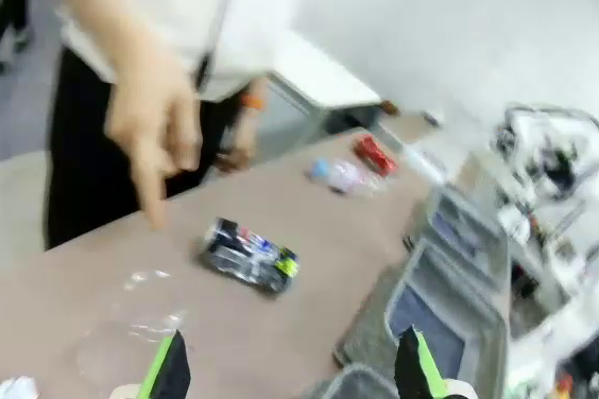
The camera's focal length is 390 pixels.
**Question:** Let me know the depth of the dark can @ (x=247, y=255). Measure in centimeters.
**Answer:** 43.9 cm

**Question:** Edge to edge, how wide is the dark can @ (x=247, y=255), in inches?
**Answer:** 2.2 in

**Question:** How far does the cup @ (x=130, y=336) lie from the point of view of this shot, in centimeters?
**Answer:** 34.0 cm

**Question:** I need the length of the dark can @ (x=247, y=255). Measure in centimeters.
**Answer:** 10.7 cm

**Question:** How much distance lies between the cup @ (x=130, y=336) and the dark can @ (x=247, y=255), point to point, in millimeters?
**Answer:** 163 mm

